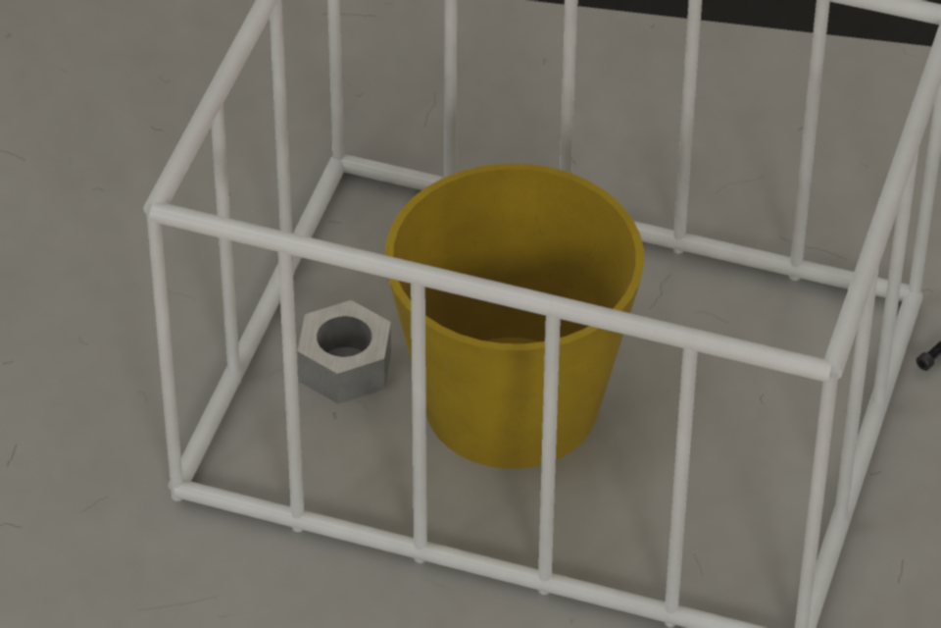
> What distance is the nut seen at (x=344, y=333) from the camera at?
~1.32 m
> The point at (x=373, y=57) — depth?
~1.44 m
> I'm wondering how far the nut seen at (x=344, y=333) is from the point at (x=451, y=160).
~0.09 m
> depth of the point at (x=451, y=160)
~1.37 m
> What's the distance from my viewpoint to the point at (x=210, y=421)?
~1.29 m
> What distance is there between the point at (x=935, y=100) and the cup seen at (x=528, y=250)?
~0.16 m
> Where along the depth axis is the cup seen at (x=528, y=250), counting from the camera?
~1.30 m
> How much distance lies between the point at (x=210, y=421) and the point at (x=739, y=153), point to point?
~0.25 m
